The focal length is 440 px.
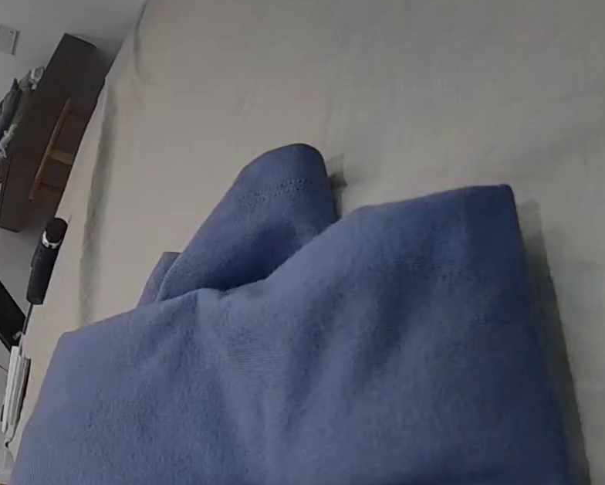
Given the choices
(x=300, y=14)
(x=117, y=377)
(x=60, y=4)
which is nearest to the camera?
(x=117, y=377)

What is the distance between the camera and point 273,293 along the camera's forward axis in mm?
114

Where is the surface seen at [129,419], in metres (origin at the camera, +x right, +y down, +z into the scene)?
(-0.054, 0.055, 0.122)

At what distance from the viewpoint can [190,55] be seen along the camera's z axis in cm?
40.5

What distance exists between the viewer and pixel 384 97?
5.78 inches

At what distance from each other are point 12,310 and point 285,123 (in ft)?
5.548

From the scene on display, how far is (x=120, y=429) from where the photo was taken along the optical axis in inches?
4.77

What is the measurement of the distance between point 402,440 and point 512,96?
0.292ft

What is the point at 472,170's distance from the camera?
0.355ft

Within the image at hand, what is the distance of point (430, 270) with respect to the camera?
0.291 ft

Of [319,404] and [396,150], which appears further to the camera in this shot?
[396,150]

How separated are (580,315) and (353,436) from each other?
5.2 centimetres

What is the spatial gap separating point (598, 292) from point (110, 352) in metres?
0.143

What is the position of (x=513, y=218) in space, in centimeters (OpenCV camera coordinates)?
(4.5, -0.6, 8.8)

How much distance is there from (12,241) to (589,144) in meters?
2.552

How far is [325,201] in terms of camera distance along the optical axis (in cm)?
14.2

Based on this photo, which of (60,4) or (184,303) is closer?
(184,303)

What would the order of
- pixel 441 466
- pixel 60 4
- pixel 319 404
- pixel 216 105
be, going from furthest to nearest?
pixel 60 4 → pixel 216 105 → pixel 319 404 → pixel 441 466

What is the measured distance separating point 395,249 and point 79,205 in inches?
29.08

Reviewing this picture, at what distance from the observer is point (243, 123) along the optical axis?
234 mm

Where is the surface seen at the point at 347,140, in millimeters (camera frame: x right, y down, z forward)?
(16, -36, 155)

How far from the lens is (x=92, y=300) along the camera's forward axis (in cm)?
37.4

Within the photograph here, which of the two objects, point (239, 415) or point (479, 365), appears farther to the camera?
point (239, 415)
